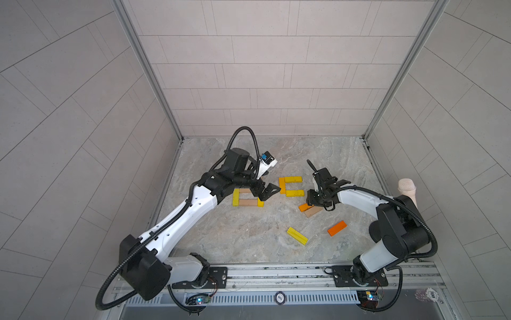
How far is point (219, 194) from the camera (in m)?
0.52
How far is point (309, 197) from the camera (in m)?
0.84
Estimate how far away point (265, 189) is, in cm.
63.9
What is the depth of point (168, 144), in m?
1.13
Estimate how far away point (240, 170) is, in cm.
59.0
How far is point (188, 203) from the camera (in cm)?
46.4
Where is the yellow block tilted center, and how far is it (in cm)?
(302, 239), 81.9 cm
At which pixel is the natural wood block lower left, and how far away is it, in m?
(243, 202), 0.943 m
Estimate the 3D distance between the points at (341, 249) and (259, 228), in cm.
35.9
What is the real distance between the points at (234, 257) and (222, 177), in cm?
42.9
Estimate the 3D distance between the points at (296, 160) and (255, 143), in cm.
54.4
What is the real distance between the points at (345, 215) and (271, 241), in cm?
36.4
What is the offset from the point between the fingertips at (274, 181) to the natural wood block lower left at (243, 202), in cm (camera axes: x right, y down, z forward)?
-14.0, 13.2, 21.3
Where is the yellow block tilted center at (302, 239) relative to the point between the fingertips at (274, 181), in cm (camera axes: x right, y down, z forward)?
12.0, 25.4, 8.9
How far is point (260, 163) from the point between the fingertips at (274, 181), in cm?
13.7
